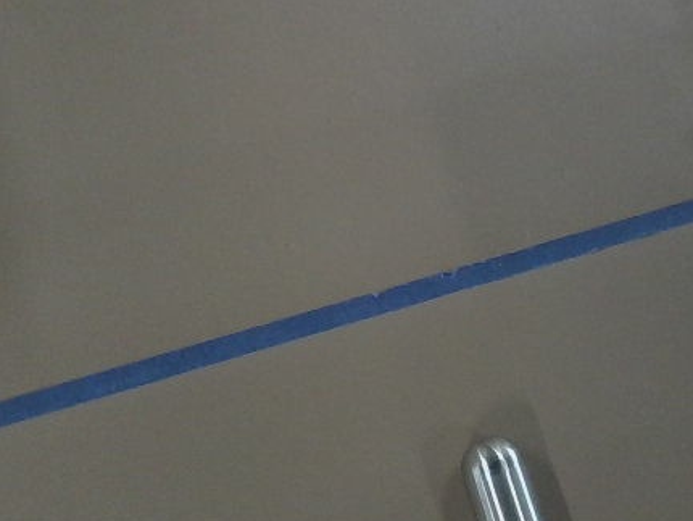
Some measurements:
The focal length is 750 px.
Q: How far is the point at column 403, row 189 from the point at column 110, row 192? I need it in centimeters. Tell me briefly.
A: Around 12.0 centimeters, point to point.
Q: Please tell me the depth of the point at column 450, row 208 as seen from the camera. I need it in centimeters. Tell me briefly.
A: 31.5 centimeters or so.
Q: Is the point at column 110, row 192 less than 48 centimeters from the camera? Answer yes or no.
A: yes
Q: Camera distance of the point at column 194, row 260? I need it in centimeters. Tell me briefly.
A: About 30.7 centimeters from the camera.
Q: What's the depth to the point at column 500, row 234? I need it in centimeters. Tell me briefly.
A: 31.3 centimeters or so.
